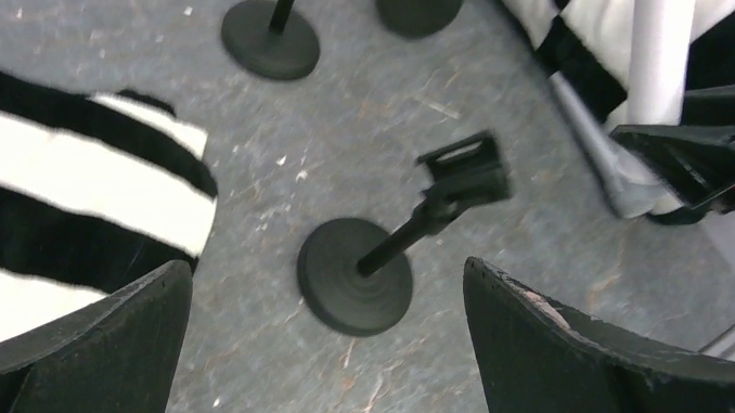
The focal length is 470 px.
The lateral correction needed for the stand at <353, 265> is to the right.
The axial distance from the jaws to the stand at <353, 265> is 147 mm.
